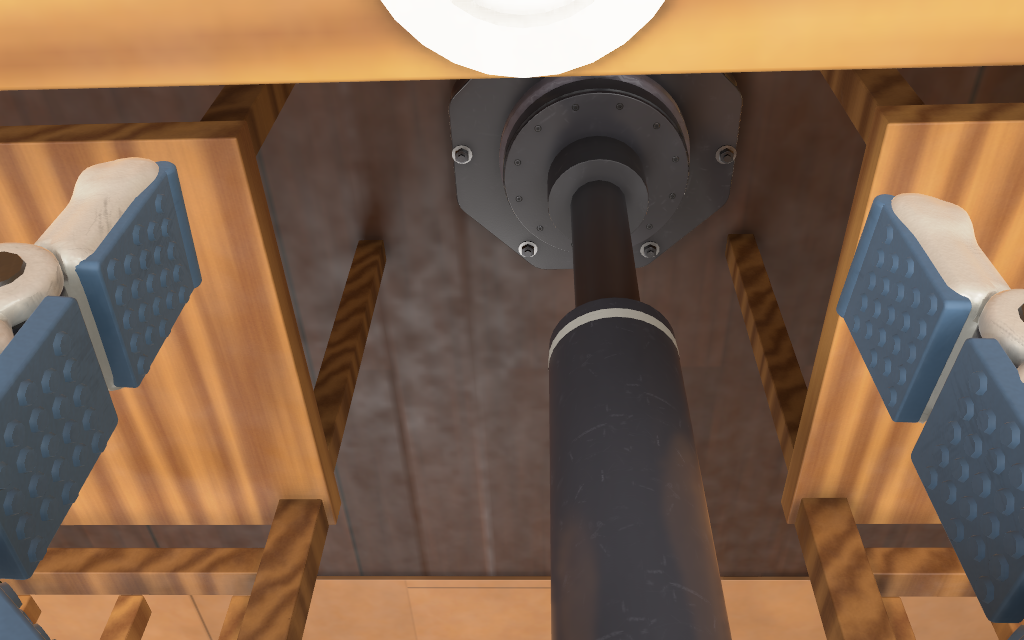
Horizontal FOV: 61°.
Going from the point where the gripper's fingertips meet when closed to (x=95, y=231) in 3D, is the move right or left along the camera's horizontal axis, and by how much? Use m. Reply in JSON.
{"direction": "left", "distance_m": 0.057}

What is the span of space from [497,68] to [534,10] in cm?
2.2

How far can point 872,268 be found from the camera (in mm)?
132

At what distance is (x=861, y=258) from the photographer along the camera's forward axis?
0.14 m

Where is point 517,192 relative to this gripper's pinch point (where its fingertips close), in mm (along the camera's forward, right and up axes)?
(911, 5, 141)

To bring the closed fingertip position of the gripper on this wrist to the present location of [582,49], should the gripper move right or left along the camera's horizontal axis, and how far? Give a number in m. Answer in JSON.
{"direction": "right", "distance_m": 0.021}

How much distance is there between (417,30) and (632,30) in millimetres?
68

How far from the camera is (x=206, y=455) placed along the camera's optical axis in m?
0.83

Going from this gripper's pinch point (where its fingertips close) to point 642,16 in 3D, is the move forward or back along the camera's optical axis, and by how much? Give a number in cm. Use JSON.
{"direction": "forward", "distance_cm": 13.2}

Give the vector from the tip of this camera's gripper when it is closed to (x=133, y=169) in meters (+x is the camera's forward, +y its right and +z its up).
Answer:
(-0.013, -0.057, 0.008)

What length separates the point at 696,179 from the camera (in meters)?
1.10

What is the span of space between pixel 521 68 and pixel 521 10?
0.02m

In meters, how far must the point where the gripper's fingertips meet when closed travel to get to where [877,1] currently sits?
0.19

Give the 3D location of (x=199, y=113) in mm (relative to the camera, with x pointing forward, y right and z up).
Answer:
(1116, -403, 266)

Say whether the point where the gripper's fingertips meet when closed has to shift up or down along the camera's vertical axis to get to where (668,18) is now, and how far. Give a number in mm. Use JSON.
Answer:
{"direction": "up", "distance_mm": 82}

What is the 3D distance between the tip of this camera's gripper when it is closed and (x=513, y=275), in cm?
112.5

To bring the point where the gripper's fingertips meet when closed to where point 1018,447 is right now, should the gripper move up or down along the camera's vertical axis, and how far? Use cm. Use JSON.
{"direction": "down", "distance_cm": 2.8}

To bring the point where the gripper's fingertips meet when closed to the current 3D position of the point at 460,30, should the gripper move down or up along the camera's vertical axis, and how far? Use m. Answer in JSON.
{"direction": "up", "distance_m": 0.078}

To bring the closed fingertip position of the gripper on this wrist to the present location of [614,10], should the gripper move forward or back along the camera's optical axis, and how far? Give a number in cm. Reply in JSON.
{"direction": "forward", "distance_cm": 12.9}

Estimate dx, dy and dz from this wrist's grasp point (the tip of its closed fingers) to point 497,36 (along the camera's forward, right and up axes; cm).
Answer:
(13.4, -0.6, 7.6)
